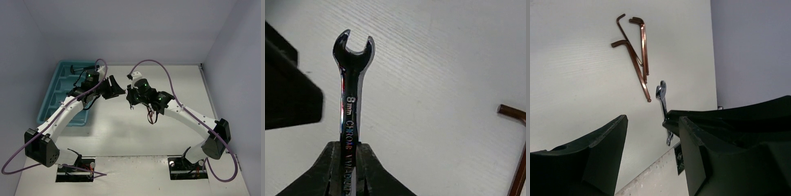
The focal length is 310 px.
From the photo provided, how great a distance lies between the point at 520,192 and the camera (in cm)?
33.5

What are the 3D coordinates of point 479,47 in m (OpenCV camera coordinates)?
(0.092, -0.056, 0.368)

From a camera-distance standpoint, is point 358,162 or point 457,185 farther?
point 457,185

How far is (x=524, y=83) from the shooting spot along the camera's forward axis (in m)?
0.359

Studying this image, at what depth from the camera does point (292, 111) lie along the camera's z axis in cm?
10.9

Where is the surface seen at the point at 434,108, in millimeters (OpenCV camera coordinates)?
(42, 12, 361)

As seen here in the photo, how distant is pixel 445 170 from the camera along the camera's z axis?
35.0cm

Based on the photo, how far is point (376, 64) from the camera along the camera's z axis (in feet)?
1.221

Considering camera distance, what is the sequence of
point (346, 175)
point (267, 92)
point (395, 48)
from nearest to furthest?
point (267, 92) < point (346, 175) < point (395, 48)

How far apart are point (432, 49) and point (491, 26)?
69 mm

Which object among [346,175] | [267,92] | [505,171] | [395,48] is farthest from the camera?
[395,48]

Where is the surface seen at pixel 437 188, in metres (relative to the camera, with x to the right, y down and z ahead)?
(0.044, 0.098, 0.348)

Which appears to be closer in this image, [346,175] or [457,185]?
[346,175]

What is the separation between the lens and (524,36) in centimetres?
36.7

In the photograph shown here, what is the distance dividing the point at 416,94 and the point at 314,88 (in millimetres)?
259

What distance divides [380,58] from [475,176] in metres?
0.168

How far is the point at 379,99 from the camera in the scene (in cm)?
36.6

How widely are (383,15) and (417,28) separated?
44 mm

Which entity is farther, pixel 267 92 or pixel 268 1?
pixel 268 1

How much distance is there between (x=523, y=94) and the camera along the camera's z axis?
0.358m

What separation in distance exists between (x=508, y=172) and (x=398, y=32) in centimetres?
19.5

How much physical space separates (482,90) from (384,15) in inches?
5.61

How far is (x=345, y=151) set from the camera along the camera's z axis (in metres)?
0.137
